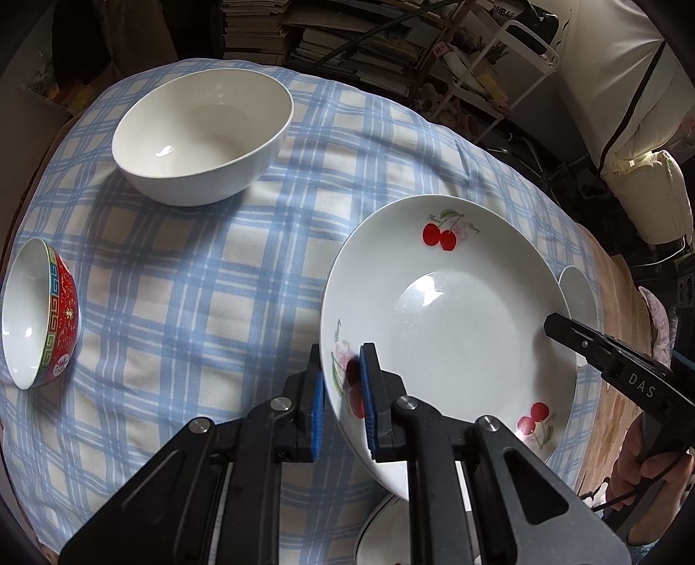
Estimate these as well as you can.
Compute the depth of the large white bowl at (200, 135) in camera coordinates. 18.3 cm
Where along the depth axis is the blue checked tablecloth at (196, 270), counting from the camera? 16.2 cm
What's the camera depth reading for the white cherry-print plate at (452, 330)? 15.5 cm
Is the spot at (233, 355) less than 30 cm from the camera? yes
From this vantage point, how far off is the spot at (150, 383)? 13.6 cm
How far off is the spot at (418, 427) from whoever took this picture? 6.6 cm
